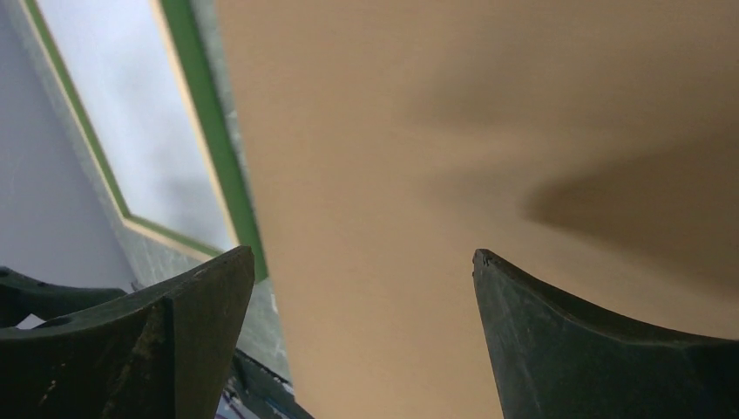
From the viewpoint of this photo, point (587, 379) is 7cm away.
From the look of it, point (530, 297) is 9cm from the camera.
The depth of point (337, 360) is 33cm.
Point (498, 278) sits 12cm from the camera.
When point (315, 124) and point (611, 380) are compared by camera distance, the farther is point (315, 124).
The camera is separated from point (149, 154) by 43cm.
The real-world distance between point (587, 379) and point (498, 278) is approximately 5cm.
Measured point to point, point (337, 360) and point (530, 297) are 27cm apart.
